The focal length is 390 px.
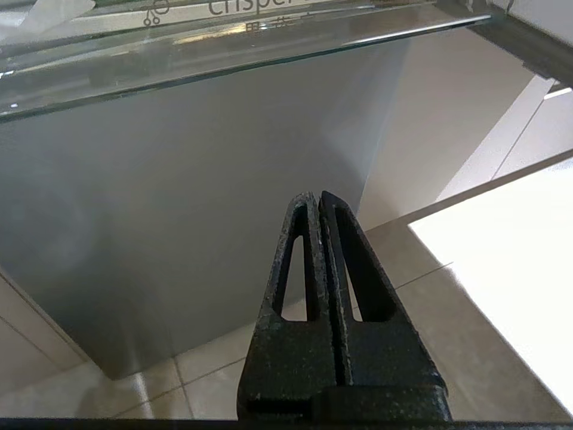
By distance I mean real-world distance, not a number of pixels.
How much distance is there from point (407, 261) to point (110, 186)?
33.24 inches

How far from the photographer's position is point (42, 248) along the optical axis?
0.456 meters

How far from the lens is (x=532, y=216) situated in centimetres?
115.4

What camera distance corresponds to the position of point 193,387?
35.02 inches

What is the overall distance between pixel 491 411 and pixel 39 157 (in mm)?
982

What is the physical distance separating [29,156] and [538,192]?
4.394ft

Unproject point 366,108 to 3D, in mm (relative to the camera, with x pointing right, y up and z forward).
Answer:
(115, 155, 555)

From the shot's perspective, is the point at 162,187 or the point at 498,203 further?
the point at 498,203

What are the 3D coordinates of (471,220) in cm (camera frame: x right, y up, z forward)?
(55.7, -1.6, 114.9)

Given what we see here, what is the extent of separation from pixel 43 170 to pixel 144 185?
10.6 cm

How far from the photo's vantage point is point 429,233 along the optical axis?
1.126 m

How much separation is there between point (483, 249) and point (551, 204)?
300 millimetres

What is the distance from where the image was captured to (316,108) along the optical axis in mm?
505

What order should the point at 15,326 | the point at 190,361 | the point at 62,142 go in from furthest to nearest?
1. the point at 190,361
2. the point at 15,326
3. the point at 62,142

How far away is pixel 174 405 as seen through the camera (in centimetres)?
86.9

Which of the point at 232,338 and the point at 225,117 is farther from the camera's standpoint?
the point at 232,338

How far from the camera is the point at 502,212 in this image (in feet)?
3.817

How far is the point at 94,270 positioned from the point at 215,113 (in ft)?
0.918

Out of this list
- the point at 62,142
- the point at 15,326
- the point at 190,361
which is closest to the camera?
the point at 62,142

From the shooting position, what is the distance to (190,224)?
547 mm

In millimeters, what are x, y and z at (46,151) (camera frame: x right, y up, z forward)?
(-237, 63, 375)

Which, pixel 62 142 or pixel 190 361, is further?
pixel 190 361

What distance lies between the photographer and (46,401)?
874mm
